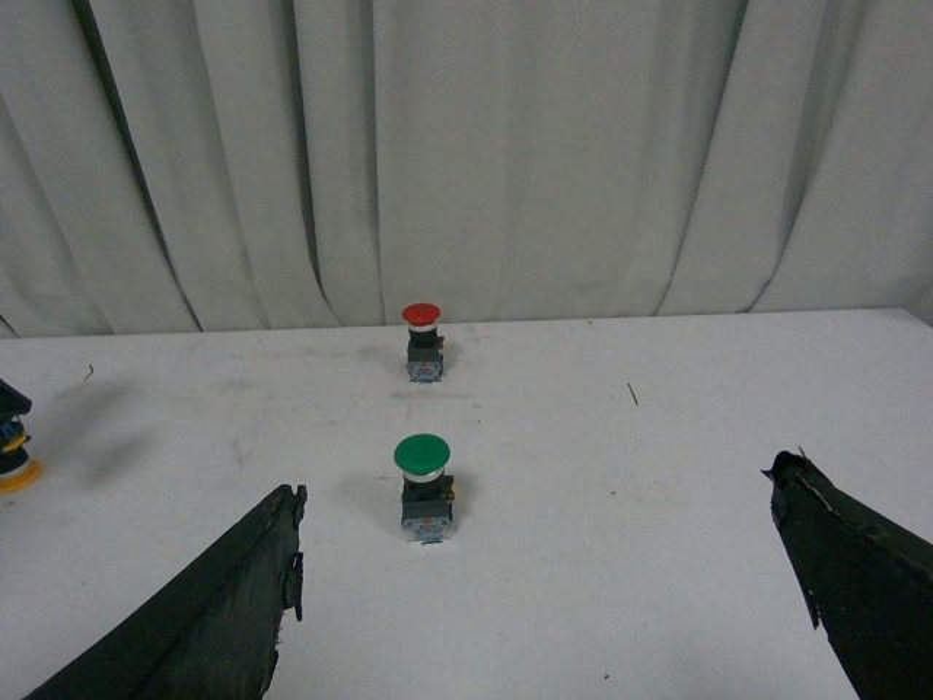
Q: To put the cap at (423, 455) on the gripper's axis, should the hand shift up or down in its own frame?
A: down
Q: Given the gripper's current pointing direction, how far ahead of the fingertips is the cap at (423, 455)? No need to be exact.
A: 238 mm
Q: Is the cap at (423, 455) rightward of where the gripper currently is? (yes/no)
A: no
